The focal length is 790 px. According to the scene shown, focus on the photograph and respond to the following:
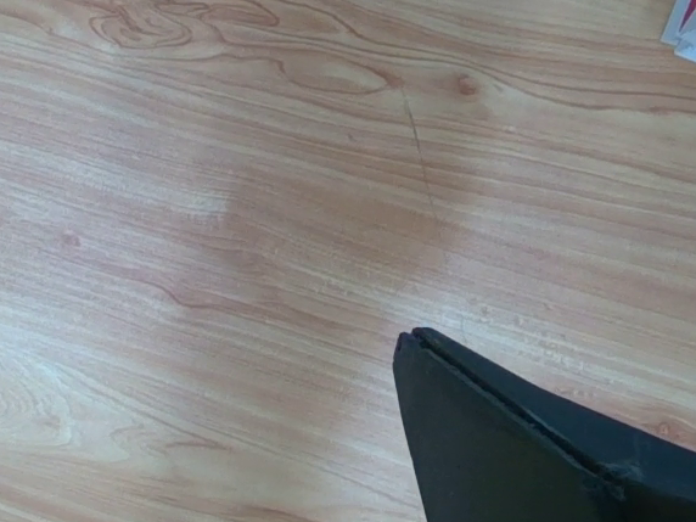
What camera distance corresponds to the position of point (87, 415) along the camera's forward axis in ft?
1.18

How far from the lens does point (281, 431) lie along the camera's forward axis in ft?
1.17

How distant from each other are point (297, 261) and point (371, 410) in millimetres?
73

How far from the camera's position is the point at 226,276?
34.6cm

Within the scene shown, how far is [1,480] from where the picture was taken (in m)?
0.37

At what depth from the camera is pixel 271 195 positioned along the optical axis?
339mm

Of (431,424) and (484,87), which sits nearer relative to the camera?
(431,424)

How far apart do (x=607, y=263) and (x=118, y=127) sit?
210 mm

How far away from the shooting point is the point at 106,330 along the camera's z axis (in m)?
0.35

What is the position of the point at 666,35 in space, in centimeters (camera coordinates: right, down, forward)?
(11.5, -8.4, 32.2)

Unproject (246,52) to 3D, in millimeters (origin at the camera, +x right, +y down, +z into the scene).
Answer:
(-43, -88, 329)

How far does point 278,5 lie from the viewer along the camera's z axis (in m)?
0.33

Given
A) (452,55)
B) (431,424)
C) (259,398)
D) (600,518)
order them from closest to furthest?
1. (600,518)
2. (431,424)
3. (452,55)
4. (259,398)

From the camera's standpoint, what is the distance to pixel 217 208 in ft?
1.12

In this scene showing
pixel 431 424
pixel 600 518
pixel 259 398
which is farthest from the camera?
pixel 259 398

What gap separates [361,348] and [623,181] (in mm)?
122

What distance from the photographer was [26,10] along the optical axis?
0.33 metres

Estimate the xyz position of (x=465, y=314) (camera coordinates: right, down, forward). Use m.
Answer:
(0.046, 0.022, 0.345)

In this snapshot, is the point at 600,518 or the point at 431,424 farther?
the point at 431,424

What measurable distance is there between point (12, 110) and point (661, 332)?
0.29 meters

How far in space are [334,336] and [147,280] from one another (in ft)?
0.28

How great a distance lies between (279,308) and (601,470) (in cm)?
26.7
